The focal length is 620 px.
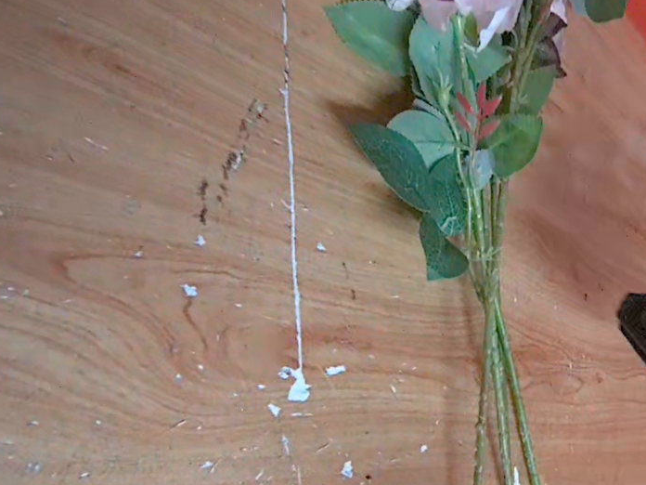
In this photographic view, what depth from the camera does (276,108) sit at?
30.4cm

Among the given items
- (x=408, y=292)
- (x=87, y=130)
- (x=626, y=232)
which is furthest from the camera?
(x=626, y=232)

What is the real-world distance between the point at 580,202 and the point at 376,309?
0.235m

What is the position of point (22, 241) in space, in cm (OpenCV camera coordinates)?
(-8.4, 0.2, 23.7)

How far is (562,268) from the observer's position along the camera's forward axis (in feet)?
1.431

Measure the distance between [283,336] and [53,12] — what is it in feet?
0.415

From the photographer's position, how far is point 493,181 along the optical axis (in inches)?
14.77

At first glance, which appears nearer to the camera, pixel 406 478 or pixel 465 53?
pixel 406 478

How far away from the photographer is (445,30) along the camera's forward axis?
1.074 feet

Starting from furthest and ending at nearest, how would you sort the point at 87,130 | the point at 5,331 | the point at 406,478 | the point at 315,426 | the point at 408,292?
the point at 408,292 → the point at 406,478 → the point at 315,426 → the point at 87,130 → the point at 5,331

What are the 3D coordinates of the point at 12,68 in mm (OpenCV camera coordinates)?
(-87, -47, 245)

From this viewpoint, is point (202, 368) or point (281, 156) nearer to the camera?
point (202, 368)

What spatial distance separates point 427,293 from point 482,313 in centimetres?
4.7

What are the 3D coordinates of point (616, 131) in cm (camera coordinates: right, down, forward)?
(26.0, -9.9, 53.0)

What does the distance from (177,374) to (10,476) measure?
5.5cm

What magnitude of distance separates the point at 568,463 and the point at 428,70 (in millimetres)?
267

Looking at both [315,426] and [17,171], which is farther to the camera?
[315,426]

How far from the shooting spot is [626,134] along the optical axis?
0.545 meters

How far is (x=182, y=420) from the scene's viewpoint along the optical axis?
25.4cm

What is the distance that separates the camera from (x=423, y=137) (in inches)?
12.86

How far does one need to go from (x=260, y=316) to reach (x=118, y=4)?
0.372 feet

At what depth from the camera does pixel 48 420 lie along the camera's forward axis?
231mm

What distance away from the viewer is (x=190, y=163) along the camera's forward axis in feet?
0.899
